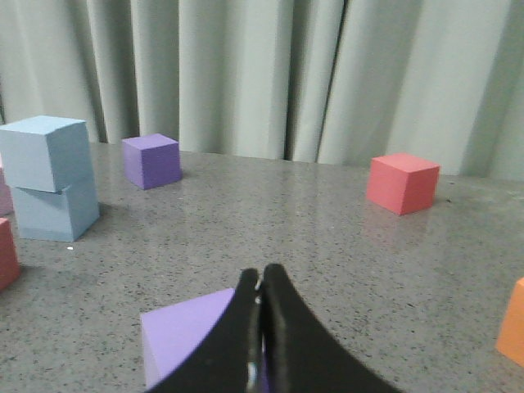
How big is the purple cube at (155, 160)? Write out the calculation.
Physical size ≈ 8.1 cm
Edge pixels: (123, 163), (179, 158)
Size in the image = √((179 - 123)² + (163 - 158)²) = 56 px
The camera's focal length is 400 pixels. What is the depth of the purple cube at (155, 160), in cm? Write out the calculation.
Depth = focal length × physical size / size in the image = 400 × 8.1 / 56 = 57.9 cm
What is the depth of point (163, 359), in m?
0.216
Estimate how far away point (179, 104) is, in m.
0.722
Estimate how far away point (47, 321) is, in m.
0.323
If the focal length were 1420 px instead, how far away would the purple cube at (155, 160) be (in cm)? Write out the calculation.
Depth = focal length × physical size / size in the image = 1420 × 8.1 / 56 = 205.4 cm
